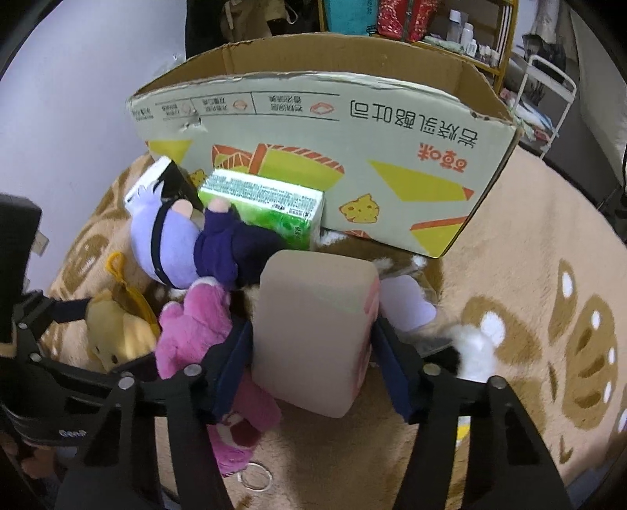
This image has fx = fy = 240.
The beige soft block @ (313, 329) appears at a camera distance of 0.098m.
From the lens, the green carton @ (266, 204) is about 0.127m away.
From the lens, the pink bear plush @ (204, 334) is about 0.111m away.
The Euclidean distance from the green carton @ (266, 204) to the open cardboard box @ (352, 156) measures 0.052m.
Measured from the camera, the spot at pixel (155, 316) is 0.158m away.
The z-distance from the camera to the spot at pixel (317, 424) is 0.123m.
